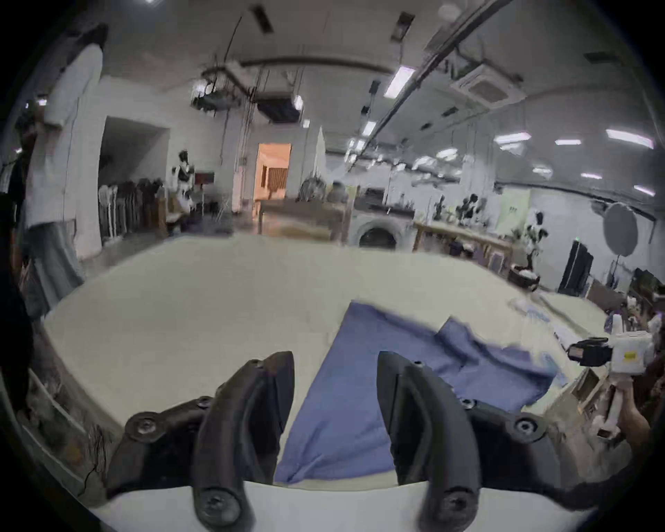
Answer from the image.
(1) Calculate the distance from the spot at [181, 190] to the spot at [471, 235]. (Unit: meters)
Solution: 4.5 m.
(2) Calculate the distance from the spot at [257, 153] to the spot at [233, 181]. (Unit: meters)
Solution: 1.3 m.
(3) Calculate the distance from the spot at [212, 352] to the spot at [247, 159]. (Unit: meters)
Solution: 7.0 m.
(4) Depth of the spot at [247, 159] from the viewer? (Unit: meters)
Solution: 5.6 m.
